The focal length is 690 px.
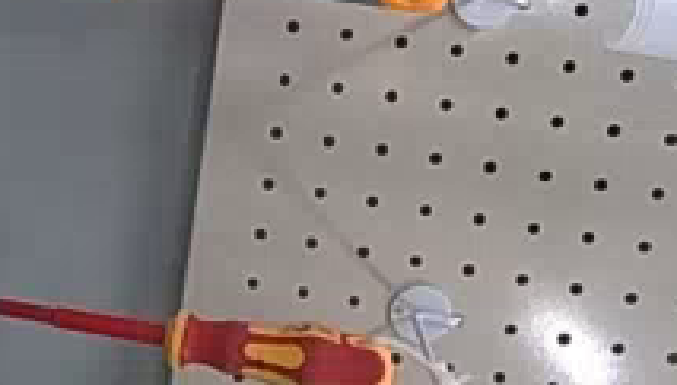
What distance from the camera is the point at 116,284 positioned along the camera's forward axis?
427 mm

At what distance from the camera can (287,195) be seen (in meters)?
0.384

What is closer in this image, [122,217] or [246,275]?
[246,275]

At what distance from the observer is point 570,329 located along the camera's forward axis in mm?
402

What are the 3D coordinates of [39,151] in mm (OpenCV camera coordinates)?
(-187, -26, 408)

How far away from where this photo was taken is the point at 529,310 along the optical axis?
1.309 ft

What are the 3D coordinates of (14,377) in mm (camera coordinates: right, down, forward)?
(-216, 124, 438)

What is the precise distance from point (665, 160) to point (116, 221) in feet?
1.017

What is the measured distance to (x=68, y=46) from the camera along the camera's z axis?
395mm

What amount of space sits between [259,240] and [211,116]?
0.245ft

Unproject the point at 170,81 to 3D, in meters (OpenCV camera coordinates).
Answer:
(-0.101, -0.067, 0.401)

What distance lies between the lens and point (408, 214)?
38.7cm

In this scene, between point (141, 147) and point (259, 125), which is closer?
point (259, 125)

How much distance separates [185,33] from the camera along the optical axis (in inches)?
15.55

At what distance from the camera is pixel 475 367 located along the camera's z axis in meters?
0.405

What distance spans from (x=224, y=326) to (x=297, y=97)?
0.133 m

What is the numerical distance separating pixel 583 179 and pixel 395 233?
0.101m

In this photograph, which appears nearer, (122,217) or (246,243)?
(246,243)

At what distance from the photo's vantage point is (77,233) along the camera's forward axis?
0.420 m

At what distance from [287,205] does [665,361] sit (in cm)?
22.0

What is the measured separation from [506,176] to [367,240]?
0.081 metres
